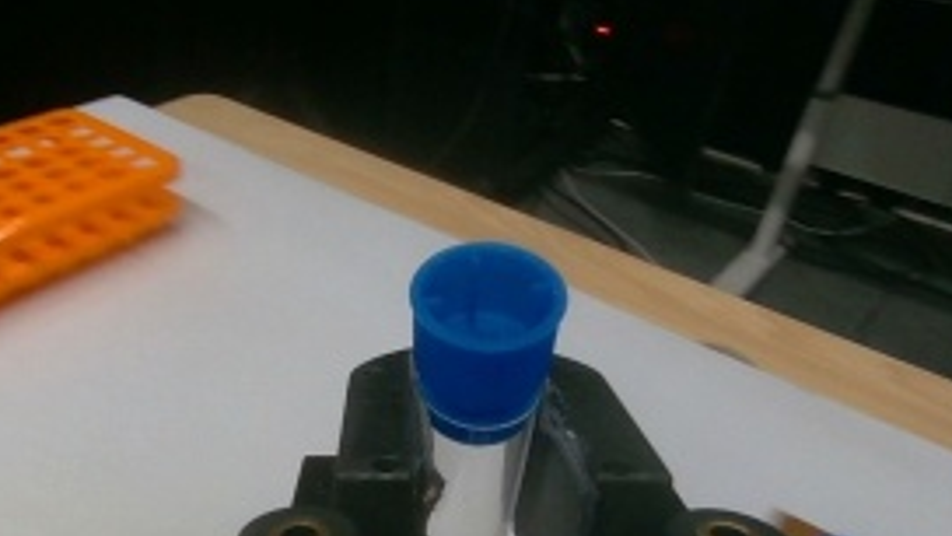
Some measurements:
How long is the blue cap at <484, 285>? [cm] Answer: ~2.0cm
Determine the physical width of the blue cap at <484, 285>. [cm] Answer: ~1.3cm
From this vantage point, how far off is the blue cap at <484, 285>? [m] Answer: ~0.073m
